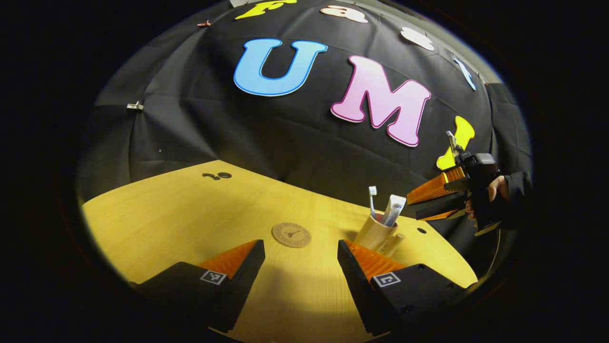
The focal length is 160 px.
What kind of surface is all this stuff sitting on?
It's sitting on a light wooden table.
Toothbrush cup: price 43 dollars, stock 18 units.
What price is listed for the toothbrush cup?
43 dollars
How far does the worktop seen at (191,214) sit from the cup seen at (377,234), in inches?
15.7 inches
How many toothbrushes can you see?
Just one
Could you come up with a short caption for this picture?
Robot gripper facing a toothbrush cup
